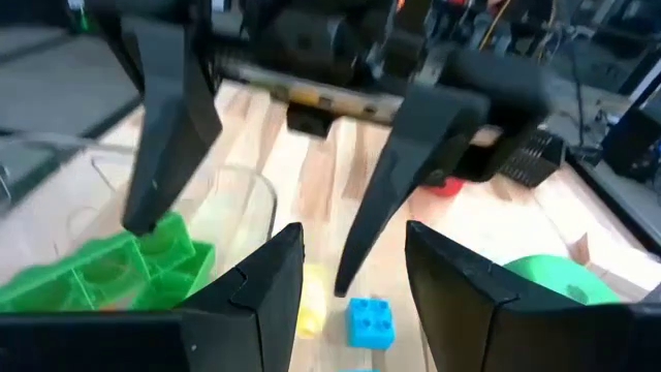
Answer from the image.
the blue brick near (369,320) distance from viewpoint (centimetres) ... 25.6
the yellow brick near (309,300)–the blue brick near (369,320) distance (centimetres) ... 5.5
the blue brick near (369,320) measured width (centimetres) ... 3.7
